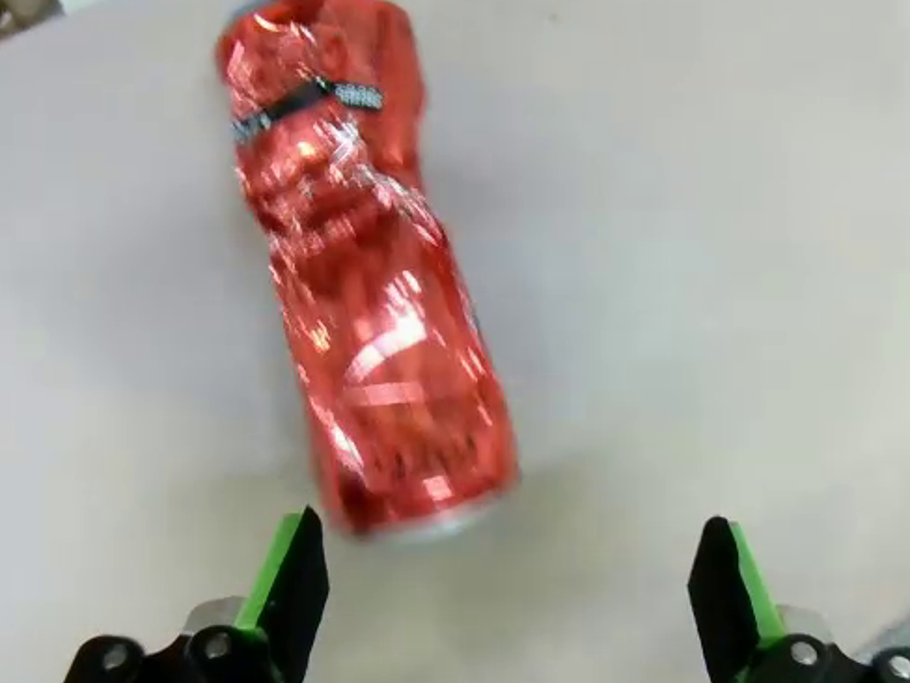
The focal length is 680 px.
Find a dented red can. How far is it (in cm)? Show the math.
Pixel: (368, 351)
Edges: (273, 280), (446, 236)
Size in the image = sqrt((446 - 273)^2 + (280 - 236)^2) = 179 px
Actual size ≈ 4.1 cm
Distance from the camera = focal length * actual size / size in the image = 680 * 4.1 / 179 = 15.6 cm
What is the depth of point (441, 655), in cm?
20.1
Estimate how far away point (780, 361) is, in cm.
20.9
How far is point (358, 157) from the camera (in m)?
0.143
